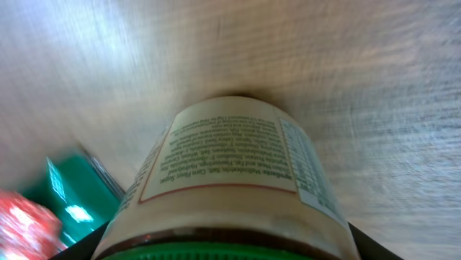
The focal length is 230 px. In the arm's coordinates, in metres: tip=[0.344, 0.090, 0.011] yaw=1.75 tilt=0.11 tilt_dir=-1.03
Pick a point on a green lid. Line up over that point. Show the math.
Green lid: pixel (196, 250)
Where the gripper would land: (233, 179)
Gap right in the picture ≈ -0.003 m
Gap up in the picture ≈ 0.028 m (measured in the arm's xy plane; from this camera angle, the point appears below the landing spot)
Picture right, in the arm's axes = (cos(yaw), sin(yaw)) = (cos(1.75), sin(1.75)) = (-0.178, 0.984)
Picture up, in the arm's axes = (-sin(yaw), cos(yaw)) = (-0.984, -0.178)
Move = gap right × picture right + gap up × picture up = -0.003 × (-0.178, 0.984) + 0.028 × (-0.984, -0.178) = (-0.027, -0.008) m
Target = tip + move = (0.344, 0.090) + (-0.027, -0.008) = (0.317, 0.082) m
Distance to move = √((-0.027)² + (-0.008)²) = 0.028 m
Lined up to begin with (within 0.02 m)? 0.028 ≥ 0.02, so no
